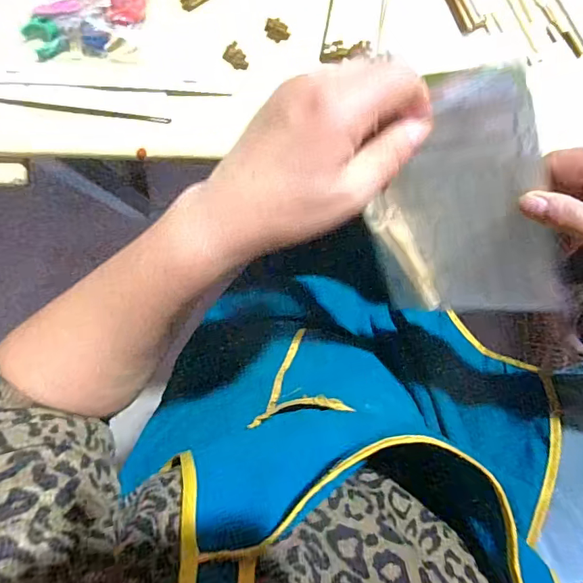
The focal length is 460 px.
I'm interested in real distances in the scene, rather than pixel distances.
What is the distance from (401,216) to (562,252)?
0.12 metres

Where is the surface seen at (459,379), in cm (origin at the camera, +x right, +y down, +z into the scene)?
(18.9, 9.5, 50.2)

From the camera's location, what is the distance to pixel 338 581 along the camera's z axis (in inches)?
9.66

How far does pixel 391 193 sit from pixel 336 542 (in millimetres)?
233

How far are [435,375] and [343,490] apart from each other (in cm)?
25.9

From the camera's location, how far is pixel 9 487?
239 millimetres

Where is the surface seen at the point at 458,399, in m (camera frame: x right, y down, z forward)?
(0.179, 0.111, 0.480)

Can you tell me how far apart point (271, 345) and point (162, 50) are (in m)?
0.33

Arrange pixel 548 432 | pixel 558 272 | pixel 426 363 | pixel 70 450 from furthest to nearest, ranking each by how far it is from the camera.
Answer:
pixel 426 363, pixel 548 432, pixel 558 272, pixel 70 450

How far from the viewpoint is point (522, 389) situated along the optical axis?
0.45 meters

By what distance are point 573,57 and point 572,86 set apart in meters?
0.02

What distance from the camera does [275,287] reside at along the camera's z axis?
1.929 feet

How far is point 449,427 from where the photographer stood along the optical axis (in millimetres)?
460

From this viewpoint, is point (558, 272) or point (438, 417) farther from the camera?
point (438, 417)

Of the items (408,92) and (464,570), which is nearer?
(408,92)

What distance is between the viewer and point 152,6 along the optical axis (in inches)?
14.40

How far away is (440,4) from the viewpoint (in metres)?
0.36

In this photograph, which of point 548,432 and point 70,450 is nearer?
point 70,450

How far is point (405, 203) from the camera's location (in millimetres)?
345

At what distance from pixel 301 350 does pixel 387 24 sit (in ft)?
1.10

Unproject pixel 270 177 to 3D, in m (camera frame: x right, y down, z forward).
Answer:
(-0.008, -0.056, 0.220)

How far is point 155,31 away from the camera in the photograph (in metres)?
0.37

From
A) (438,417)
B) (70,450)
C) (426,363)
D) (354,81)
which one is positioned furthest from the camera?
(426,363)
